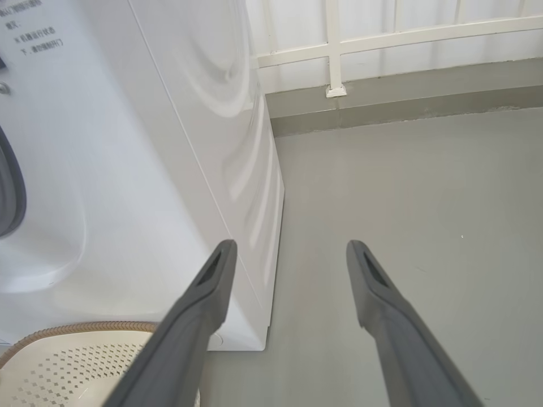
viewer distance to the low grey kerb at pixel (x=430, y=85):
1.05 meters
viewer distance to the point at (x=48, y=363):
0.44 meters
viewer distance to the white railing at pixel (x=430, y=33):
0.97 meters
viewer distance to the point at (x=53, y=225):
0.31 meters
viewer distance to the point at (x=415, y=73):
1.17 meters
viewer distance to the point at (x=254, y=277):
0.43 meters
